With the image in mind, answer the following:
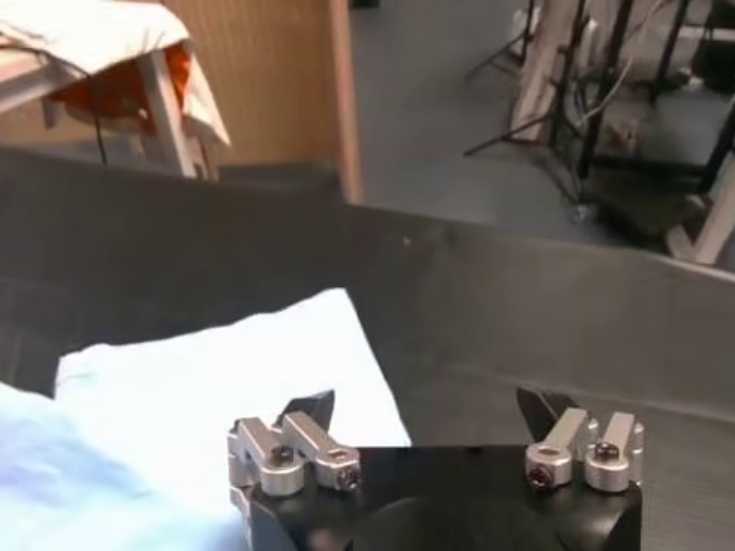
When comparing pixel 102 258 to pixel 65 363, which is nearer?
pixel 65 363

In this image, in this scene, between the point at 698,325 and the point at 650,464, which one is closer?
the point at 650,464

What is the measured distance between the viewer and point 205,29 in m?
1.633

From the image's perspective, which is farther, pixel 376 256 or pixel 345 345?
pixel 376 256

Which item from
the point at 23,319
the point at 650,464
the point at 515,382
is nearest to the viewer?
the point at 650,464

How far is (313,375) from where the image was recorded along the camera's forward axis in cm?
34.3

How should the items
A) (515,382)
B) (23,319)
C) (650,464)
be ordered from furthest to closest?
(23,319), (515,382), (650,464)

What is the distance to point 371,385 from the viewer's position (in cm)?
33.3

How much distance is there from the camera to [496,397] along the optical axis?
1.062ft

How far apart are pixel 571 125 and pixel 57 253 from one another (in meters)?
1.906

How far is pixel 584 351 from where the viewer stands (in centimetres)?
35.7

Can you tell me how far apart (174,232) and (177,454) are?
0.947 feet

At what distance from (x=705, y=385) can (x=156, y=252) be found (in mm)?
484

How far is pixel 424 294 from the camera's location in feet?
1.389

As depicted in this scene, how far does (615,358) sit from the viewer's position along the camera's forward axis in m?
0.349

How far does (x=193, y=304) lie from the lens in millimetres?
420

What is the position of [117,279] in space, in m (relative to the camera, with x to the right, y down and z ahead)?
(-0.221, 0.003, 0.454)

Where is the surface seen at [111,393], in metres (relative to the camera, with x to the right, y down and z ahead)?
(-0.168, 0.078, 0.337)

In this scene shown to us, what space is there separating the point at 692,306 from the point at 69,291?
21.14 inches

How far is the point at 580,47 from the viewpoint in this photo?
1819 mm

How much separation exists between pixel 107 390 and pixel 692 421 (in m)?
0.385

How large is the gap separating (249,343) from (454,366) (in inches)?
5.99

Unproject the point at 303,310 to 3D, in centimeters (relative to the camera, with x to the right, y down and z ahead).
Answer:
(-5.1, 2.8, 40.2)
